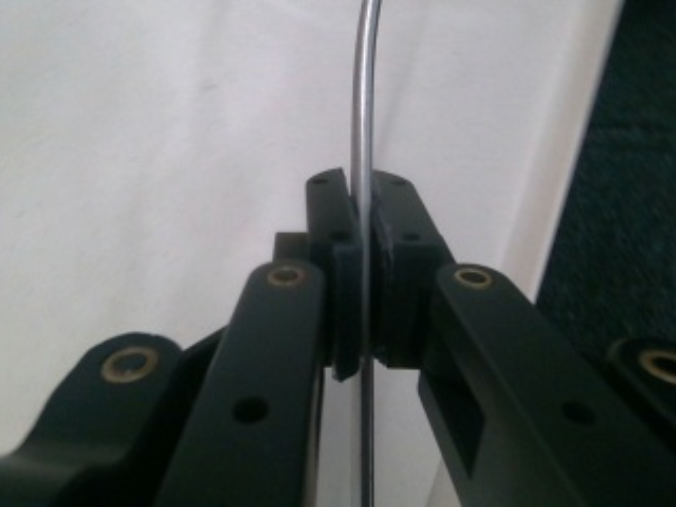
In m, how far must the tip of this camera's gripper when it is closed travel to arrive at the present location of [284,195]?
0.059

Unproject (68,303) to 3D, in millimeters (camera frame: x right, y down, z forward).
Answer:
(-86, 16, 143)

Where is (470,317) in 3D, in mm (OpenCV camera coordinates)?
(20, 10, 70)

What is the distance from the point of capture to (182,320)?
0.149 m

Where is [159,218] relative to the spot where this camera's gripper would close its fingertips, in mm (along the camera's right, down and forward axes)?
(-61, -7, 44)

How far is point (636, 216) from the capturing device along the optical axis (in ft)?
0.612

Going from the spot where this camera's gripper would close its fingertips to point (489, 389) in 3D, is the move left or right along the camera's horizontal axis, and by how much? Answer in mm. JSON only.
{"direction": "right", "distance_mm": 19}

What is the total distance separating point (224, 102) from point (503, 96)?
0.109 m

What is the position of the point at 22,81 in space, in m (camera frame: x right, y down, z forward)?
(-0.105, -0.057, 0.148)

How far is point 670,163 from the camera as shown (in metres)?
0.190

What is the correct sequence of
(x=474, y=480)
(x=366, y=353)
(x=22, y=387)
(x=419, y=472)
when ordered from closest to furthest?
(x=474, y=480) → (x=366, y=353) → (x=22, y=387) → (x=419, y=472)

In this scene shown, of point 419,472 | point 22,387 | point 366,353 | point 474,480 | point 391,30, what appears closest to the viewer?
point 474,480

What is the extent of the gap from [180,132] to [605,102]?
6.77 inches

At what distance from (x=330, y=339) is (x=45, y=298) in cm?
10.6

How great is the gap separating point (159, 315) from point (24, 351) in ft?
0.136

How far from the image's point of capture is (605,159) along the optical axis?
7.49 inches

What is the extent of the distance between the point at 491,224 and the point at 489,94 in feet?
0.174

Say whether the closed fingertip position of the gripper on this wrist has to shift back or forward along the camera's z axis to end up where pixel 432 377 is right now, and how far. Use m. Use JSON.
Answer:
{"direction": "back", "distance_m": 0.022}

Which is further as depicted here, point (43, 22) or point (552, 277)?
point (552, 277)

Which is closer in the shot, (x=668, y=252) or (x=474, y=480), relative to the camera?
(x=474, y=480)

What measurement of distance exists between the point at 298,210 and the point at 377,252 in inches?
3.02

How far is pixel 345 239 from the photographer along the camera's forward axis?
0.085 meters

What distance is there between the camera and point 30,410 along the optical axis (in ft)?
0.447

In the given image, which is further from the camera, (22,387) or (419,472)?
(419,472)

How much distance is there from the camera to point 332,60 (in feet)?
0.564

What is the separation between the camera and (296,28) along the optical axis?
17.1 centimetres

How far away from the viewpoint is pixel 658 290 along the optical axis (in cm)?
18.0
